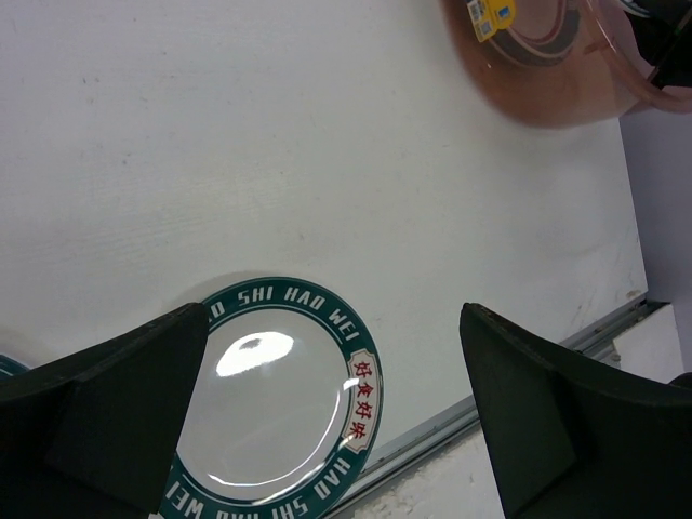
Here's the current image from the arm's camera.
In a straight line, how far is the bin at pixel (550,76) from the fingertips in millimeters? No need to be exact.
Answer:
415
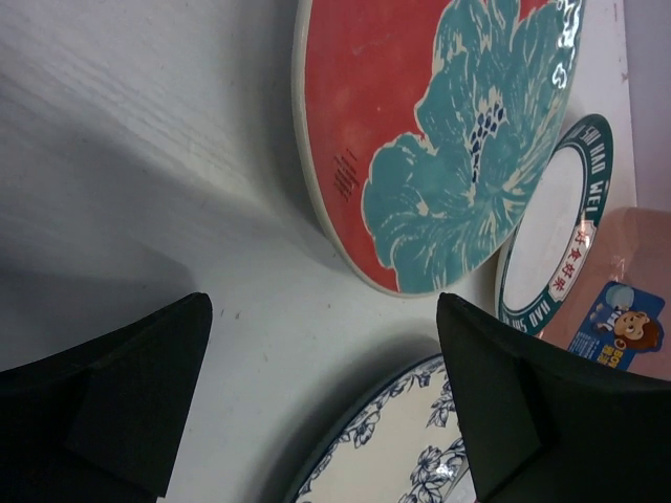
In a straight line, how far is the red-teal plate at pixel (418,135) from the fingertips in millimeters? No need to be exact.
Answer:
93
